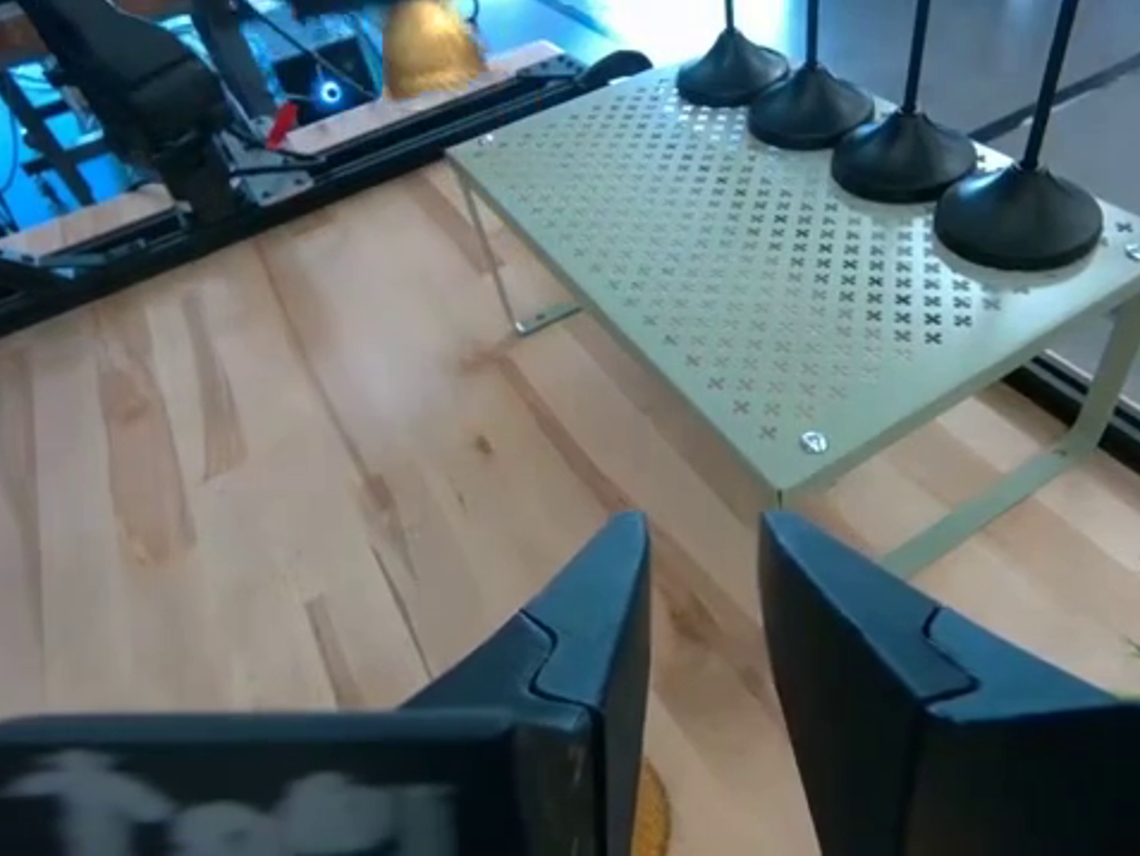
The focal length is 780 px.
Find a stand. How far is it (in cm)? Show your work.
Location: (811, 106)
Edge pixels: (794, 71), (870, 112)
Span in pixels = √((870 − 794)² + (112 − 71)²) = 86 px
True span ≈ 4.6 cm
Depth = focal length × true span / span in pixels = 780 × 4.6 / 86 = 41.7 cm
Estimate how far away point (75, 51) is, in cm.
56.8
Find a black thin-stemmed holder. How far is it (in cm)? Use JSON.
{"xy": [1019, 221], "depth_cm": 31.6}
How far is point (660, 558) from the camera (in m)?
0.410
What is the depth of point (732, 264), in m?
0.347
